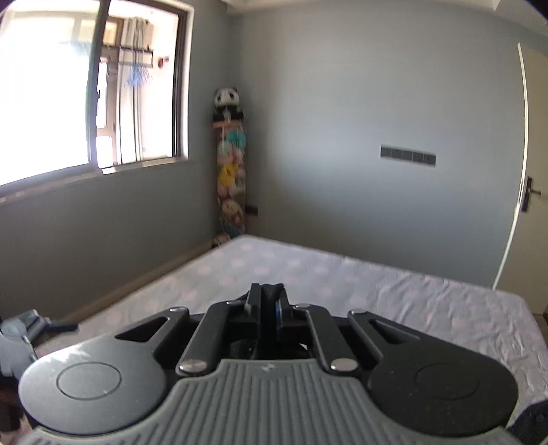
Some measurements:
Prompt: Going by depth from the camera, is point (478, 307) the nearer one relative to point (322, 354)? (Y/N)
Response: N.

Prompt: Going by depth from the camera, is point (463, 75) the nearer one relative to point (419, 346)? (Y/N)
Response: N.

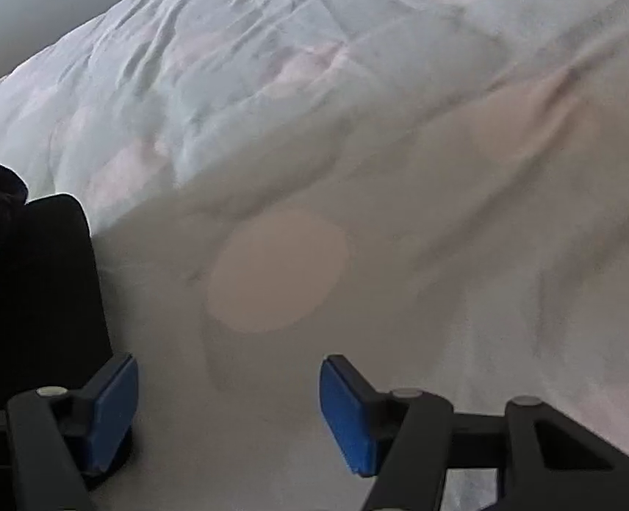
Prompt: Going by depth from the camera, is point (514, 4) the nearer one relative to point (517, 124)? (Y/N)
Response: N.

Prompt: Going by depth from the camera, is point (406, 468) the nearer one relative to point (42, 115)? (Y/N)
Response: Y.

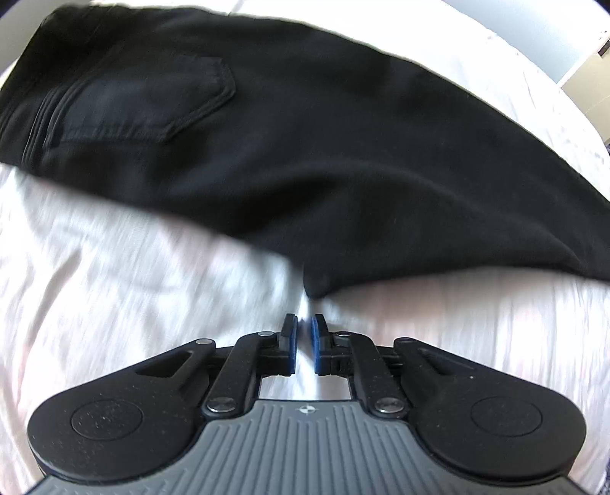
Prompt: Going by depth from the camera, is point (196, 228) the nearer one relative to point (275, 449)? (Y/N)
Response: N.

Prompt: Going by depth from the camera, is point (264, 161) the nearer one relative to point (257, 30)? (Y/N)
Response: Y.

